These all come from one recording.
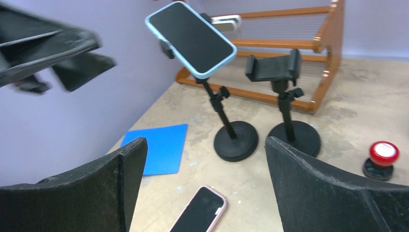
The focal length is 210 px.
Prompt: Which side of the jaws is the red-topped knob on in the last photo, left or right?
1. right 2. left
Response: 1.

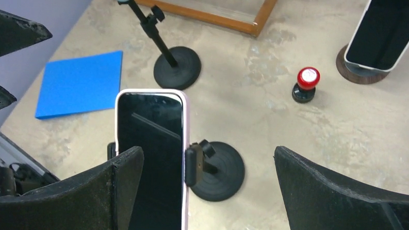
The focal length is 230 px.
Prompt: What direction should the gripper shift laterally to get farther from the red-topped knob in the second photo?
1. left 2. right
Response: 1.

